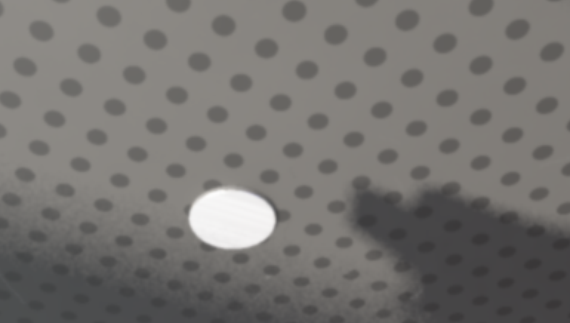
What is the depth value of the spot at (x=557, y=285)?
0.204 metres

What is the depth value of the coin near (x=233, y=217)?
0.176 metres

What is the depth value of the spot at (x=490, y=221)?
0.184 metres

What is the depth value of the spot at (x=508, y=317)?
0.215 metres

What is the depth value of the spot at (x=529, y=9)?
0.140 metres

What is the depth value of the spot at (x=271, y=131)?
0.159 metres

